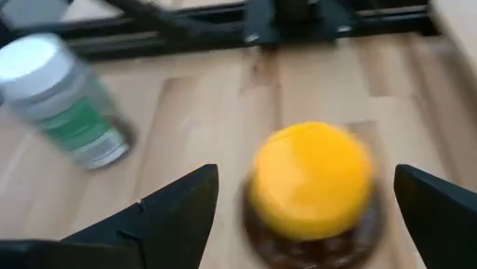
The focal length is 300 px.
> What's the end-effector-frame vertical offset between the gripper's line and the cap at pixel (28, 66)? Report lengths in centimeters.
Up 1.8 cm.
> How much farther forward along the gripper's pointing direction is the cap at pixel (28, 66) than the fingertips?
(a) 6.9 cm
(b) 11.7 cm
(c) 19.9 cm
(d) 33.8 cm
b
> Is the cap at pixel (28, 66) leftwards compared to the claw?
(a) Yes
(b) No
a
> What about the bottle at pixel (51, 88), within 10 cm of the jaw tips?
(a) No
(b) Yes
a
